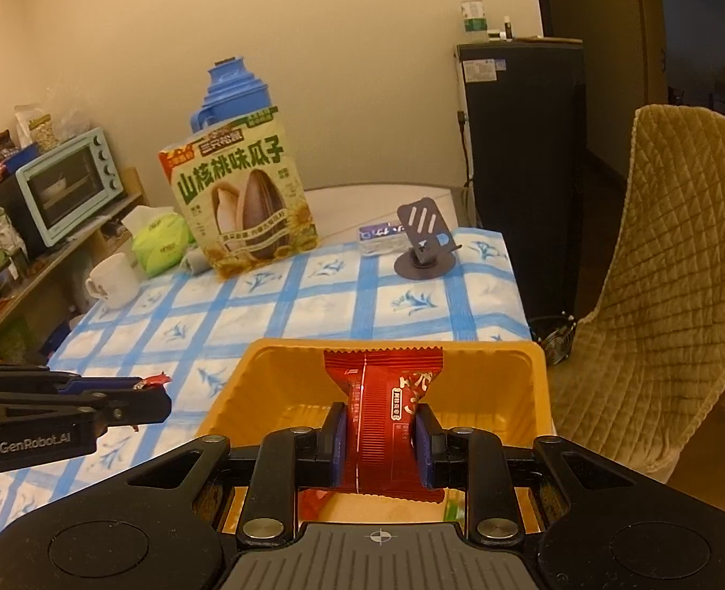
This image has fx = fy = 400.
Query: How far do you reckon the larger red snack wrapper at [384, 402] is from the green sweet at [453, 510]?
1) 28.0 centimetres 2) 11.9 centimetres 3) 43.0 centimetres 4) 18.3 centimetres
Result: 4
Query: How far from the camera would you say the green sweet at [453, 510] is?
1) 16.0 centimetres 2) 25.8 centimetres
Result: 2
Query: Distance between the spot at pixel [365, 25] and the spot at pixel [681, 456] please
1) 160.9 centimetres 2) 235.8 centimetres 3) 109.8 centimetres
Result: 1
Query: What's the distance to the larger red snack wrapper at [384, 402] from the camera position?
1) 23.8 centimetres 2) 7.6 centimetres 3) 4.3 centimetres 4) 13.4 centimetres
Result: 4
